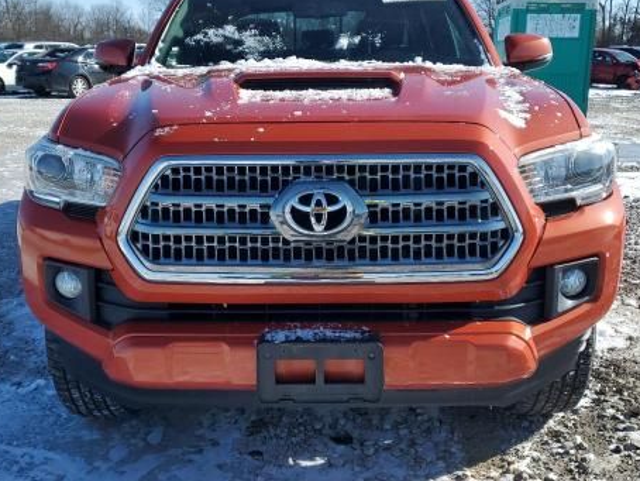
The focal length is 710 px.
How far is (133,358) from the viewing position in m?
2.15

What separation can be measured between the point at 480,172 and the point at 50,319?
1.48 meters

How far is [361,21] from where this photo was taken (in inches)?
146

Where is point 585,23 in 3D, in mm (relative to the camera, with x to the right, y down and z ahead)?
(3542, -2895, 9458)

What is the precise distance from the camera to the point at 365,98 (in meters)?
2.33

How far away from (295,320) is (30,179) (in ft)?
3.45

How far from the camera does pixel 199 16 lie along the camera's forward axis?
3.84 metres

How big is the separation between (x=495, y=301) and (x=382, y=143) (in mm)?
599

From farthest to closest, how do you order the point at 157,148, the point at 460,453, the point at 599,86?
the point at 599,86 > the point at 460,453 > the point at 157,148

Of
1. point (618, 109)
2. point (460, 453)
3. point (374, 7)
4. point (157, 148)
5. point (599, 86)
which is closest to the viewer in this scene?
point (157, 148)

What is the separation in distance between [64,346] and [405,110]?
138cm

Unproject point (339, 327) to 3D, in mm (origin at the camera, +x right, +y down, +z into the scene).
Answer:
(57, 264, 2149)

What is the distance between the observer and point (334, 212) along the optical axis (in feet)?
6.82

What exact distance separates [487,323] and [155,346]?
100cm

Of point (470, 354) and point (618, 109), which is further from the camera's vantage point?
point (618, 109)

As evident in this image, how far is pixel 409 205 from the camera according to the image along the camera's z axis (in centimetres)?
210

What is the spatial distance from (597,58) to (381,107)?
27.9 m

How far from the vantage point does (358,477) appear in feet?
8.38

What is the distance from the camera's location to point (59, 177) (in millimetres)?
2327

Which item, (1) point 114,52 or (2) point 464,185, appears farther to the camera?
(1) point 114,52

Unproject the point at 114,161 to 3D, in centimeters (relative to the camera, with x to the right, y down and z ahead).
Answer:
(-64, -24, 220)

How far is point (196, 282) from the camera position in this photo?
2120mm
